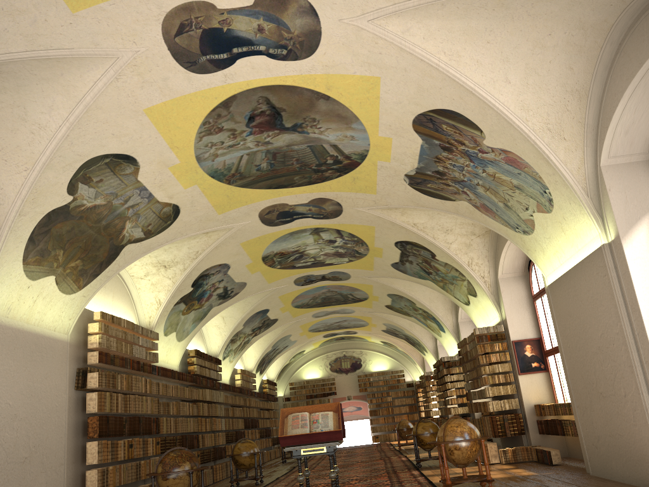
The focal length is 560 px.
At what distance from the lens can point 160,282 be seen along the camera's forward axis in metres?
17.2

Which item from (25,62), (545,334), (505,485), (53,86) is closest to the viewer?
(25,62)

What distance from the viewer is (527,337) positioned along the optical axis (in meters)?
16.5

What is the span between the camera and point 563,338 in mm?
12067

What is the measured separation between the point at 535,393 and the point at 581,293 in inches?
247

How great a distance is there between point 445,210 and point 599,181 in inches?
195

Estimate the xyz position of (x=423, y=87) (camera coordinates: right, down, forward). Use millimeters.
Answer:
(1724, -2901, 9770)

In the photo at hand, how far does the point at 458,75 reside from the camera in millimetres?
9147

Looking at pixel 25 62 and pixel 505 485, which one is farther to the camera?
pixel 505 485

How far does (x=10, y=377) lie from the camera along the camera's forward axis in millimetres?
10745

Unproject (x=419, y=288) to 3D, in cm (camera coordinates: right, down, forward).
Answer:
(405, 146, 2402)

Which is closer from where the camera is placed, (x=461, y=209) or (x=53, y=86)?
(x=53, y=86)

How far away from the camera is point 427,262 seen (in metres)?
19.0

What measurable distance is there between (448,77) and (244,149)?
488 centimetres

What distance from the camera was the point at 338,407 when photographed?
11.5 metres

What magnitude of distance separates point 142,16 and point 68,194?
4.22 m

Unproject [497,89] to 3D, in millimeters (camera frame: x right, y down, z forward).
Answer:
(2856, -2717, 9258)

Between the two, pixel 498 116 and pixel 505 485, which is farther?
pixel 505 485

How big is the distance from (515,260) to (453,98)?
8.24 m

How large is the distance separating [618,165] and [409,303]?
16.7 m

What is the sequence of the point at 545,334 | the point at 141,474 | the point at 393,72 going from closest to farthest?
1. the point at 393,72
2. the point at 141,474
3. the point at 545,334

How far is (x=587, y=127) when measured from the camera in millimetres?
9525

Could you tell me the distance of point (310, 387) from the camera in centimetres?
4095
